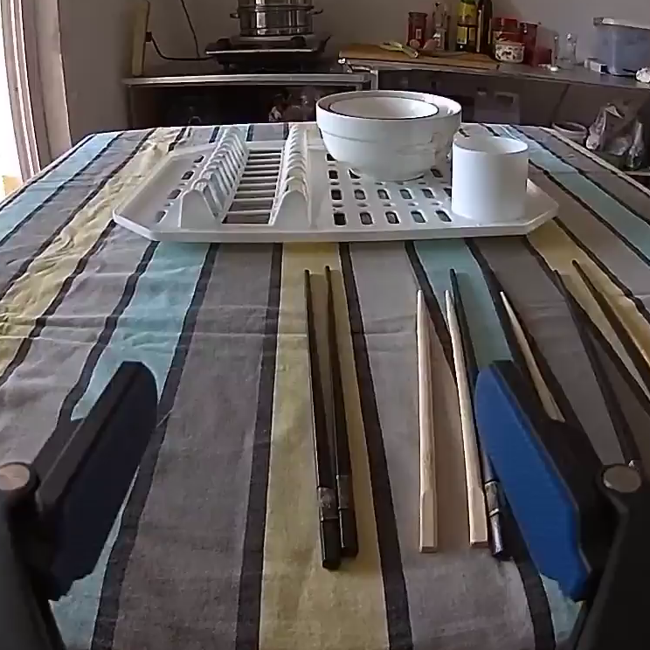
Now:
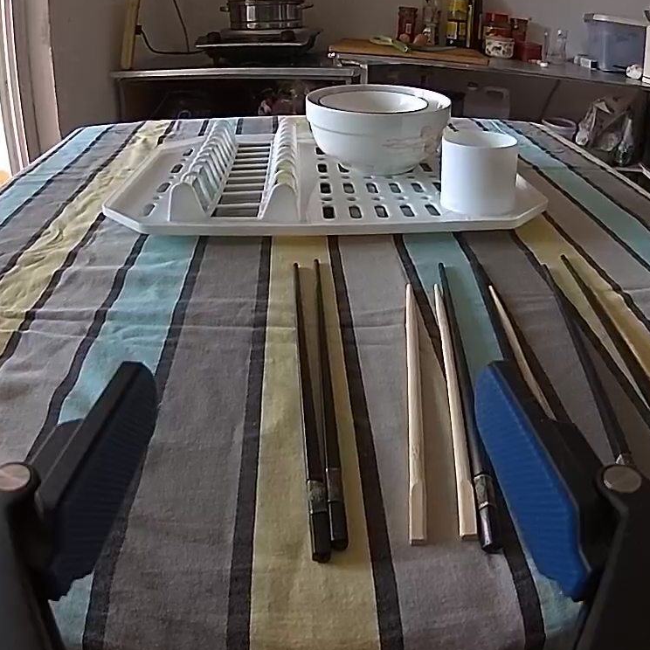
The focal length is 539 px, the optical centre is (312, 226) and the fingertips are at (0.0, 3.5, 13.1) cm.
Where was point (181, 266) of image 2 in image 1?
[192, 272]
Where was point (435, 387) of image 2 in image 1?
[446, 394]
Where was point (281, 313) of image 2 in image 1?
[292, 320]
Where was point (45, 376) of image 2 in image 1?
[55, 383]
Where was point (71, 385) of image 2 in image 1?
[81, 392]
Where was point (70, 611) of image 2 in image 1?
[77, 618]
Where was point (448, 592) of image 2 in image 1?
[457, 601]
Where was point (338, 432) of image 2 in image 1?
[349, 439]
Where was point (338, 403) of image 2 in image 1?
[349, 409]
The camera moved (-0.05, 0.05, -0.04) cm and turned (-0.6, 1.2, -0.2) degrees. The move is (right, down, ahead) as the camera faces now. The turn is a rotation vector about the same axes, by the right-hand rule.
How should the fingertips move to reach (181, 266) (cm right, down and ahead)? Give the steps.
In image 1: (192, 272)
Lens distortion: small
Corrected for the turn = (192, 272) rotated by (0.6, -1.2, 0.2) degrees = (180, 266)
Shift in x = 180 - 181 = -1 px, too small to triangulate
Depth ~ 38.1 cm
Right of the camera ~ -9.5 cm
Down from the camera ~ 2.8 cm
Offset = (right, down, depth) - fingertips = (-9.5, 2.8, 38.1) - (0.0, 3.5, 13.1) = (-9.5, -0.7, 25.0) cm
Between the fingers? no
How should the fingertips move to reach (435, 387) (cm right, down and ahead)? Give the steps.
In image 1: (446, 394)
Lens distortion: small
Corrected for the turn = (446, 394) rotated by (0.6, -1.2, 0.2) degrees = (433, 387)
Shift in x = 433 - 435 = -2 px, too small to triangulate
Depth ~ 26.3 cm
Right of the camera ~ 6.3 cm
Down from the camera ~ 8.2 cm
Offset = (right, down, depth) - fingertips = (6.3, 8.2, 26.3) - (0.0, 3.5, 13.1) = (6.3, 4.7, 13.2) cm
Between the fingers? no
